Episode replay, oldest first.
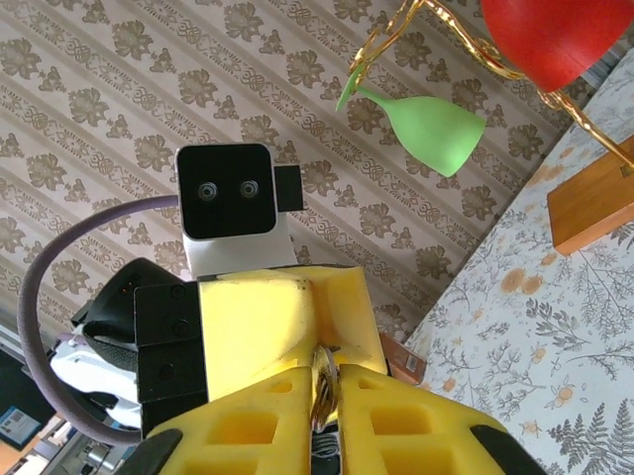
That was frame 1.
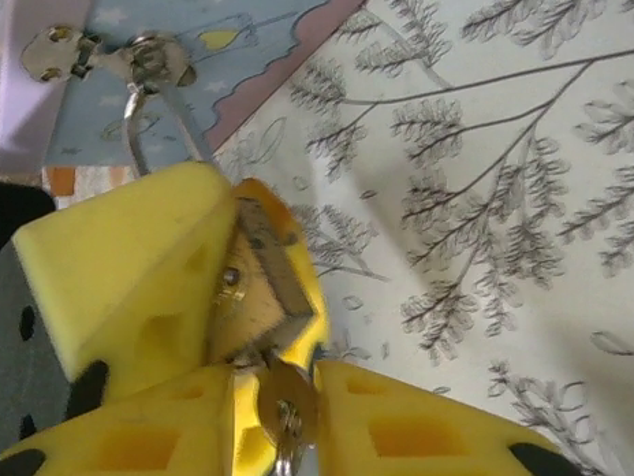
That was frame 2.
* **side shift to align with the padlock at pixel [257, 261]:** Left by 0.1 inches.
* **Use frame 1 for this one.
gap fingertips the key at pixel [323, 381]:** 0.3 inches.
